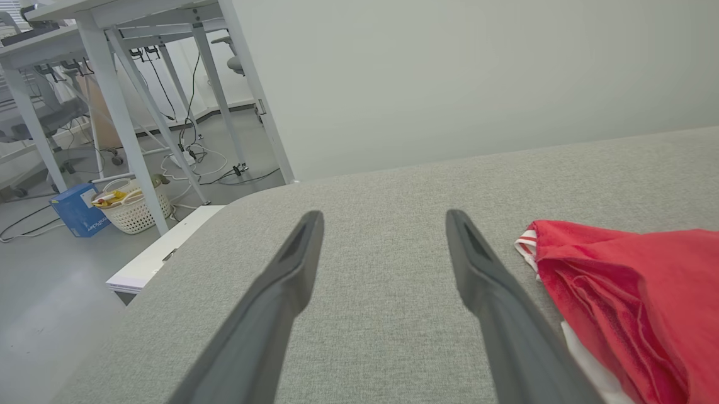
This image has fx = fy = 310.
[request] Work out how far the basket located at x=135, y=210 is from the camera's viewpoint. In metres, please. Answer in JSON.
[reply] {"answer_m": 1.29}
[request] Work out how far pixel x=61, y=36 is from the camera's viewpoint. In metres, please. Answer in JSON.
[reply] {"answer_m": 1.12}
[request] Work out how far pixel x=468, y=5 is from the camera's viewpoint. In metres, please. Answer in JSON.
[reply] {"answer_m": 0.54}
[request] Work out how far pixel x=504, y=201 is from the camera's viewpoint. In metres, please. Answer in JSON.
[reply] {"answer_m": 0.33}
